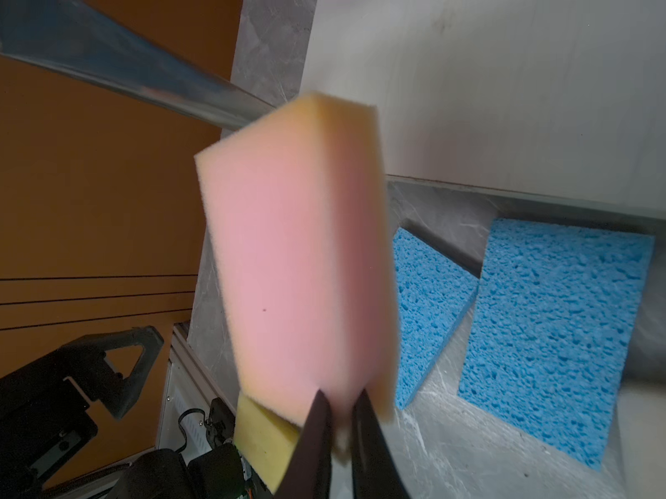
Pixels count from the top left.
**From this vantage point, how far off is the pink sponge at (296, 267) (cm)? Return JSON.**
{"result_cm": 8.5}

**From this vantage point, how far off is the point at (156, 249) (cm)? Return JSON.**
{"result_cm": 54.1}

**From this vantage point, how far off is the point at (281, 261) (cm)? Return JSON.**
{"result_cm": 9.0}

